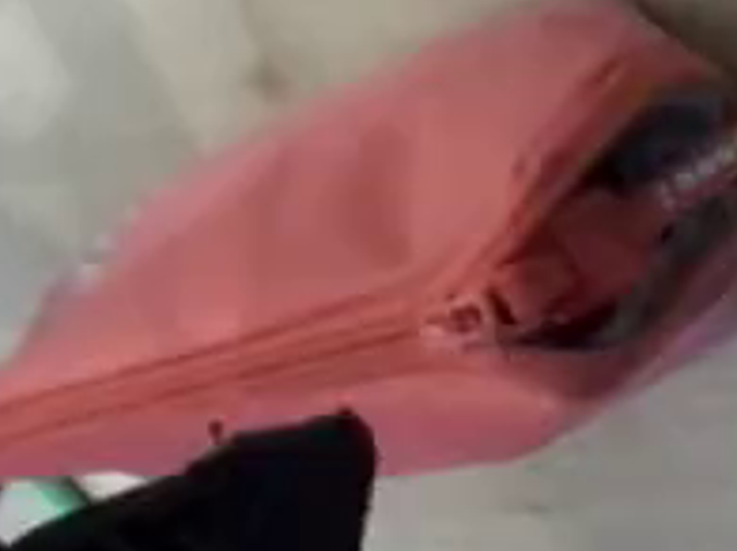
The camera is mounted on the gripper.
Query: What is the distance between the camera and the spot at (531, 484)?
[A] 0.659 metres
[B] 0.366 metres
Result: B
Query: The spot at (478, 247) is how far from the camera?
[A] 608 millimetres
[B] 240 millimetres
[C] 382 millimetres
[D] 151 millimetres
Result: B
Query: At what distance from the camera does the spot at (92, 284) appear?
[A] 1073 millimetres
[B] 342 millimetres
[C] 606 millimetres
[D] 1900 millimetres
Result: B
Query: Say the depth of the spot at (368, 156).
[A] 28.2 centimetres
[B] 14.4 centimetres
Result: A
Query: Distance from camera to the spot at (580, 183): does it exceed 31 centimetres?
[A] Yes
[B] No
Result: B
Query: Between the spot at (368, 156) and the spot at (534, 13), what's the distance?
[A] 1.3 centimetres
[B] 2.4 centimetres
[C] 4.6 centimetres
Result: C
